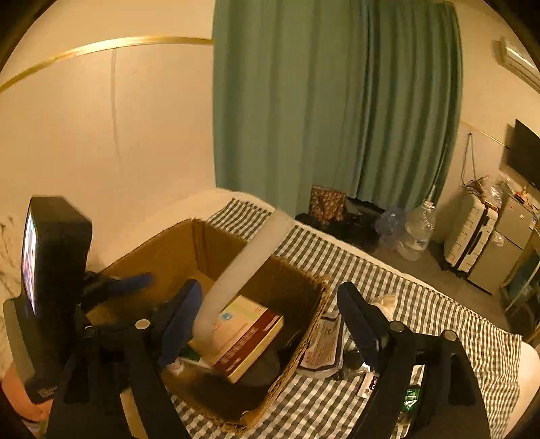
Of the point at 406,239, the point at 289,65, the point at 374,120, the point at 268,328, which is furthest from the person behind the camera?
the point at 374,120

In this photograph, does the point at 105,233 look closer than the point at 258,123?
Yes

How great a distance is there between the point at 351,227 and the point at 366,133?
3.018 ft

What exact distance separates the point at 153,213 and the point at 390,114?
6.399ft

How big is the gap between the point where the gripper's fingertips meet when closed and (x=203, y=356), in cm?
15.0

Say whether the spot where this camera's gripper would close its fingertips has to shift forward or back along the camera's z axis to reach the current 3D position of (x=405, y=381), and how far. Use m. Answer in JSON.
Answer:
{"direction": "back", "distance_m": 0.085}

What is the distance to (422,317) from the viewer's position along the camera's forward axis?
0.327 metres

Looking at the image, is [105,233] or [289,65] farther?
[289,65]

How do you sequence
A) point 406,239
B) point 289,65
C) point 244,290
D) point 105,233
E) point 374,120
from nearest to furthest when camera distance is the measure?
point 244,290, point 105,233, point 289,65, point 406,239, point 374,120

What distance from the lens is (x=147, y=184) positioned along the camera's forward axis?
52.2 centimetres

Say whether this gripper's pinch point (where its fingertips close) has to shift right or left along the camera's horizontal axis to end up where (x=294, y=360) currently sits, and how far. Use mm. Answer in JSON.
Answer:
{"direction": "right", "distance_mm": 24}

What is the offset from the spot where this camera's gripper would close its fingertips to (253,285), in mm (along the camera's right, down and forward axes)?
(-28, 66, 220)

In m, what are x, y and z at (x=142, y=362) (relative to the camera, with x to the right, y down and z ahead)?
(-0.045, 0.048, 0.052)

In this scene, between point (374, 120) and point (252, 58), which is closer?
point (252, 58)

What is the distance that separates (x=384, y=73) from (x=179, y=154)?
6.190ft

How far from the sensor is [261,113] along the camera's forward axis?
32.14 inches

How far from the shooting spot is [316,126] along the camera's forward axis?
1.199m

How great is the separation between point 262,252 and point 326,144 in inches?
55.39

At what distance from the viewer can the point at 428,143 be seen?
1.315 metres

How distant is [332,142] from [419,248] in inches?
40.55

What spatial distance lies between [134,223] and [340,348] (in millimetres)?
606

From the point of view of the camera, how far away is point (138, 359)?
5.3 centimetres

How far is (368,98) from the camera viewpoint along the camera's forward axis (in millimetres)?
1466

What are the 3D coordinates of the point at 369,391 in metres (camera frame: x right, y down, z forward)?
(0.164, 0.272, 0.233)

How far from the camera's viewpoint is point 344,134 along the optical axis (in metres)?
1.545

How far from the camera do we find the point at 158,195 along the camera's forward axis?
56.6cm

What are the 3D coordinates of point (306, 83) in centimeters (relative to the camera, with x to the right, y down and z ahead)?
(19.8, -77.3, 92.5)
